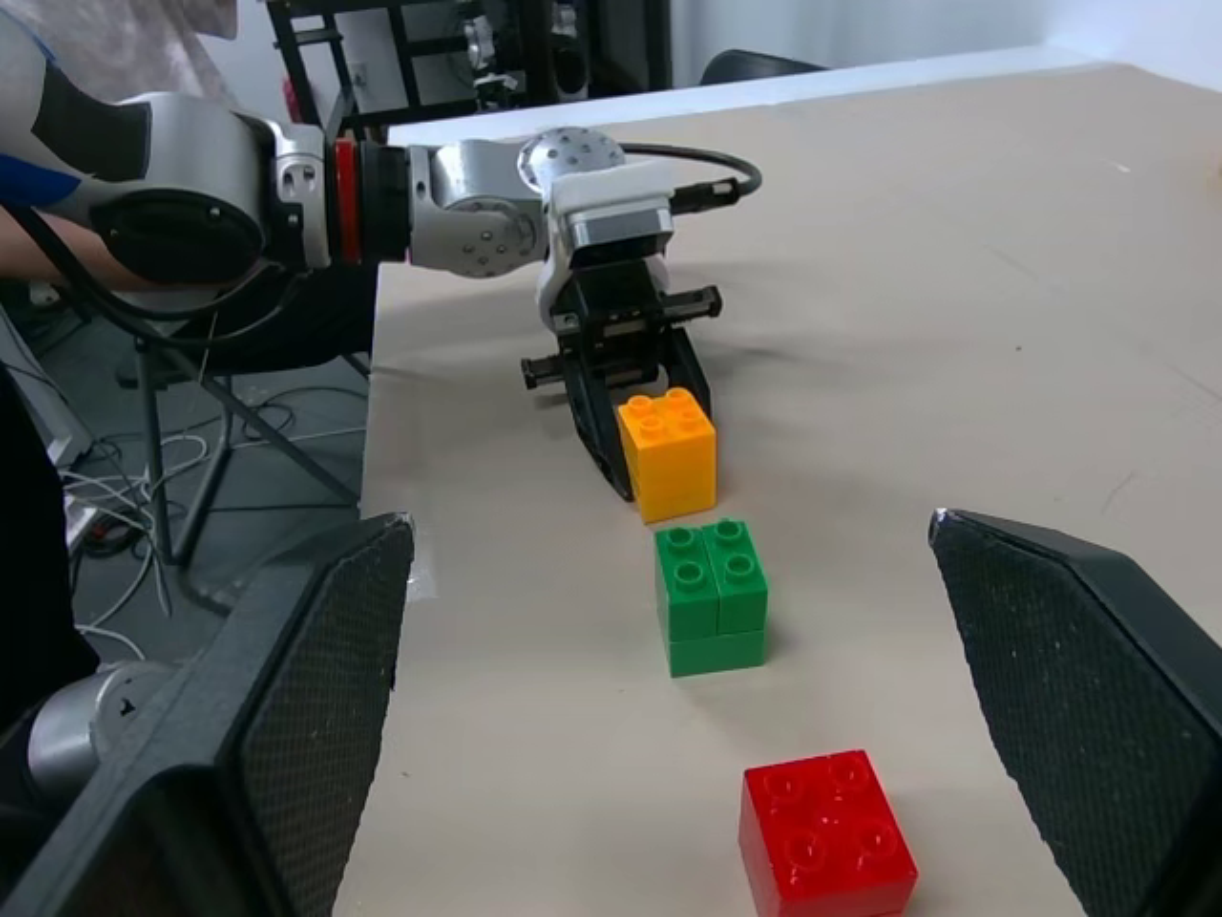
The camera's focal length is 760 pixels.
For the red cube located at [825, 851] and the orange-yellow cube located at [669, 434] to be equally far from the camera by moving only the orange-yellow cube located at [669, 434], should the orange-yellow cube located at [669, 434] go toward the camera or away from the camera?
Answer: Toward the camera.
After mirroring the image top-to-bottom, which would appear higher, the orange-yellow cube located at [669, 434] or the red cube located at [825, 851]?
Answer: The red cube.
To drag the red cube located at [825, 851] away from the centre of the photo, which way should it be pulled, right or left?
Answer: Right.
If I add a logo on one half, which half keeps it off the red cube located at [825, 851], left or right?
Answer: Left.
Would the red cube located at [825, 851] need a longer hook than the orange-yellow cube located at [669, 434] to pull it in to the camera?
Answer: No.
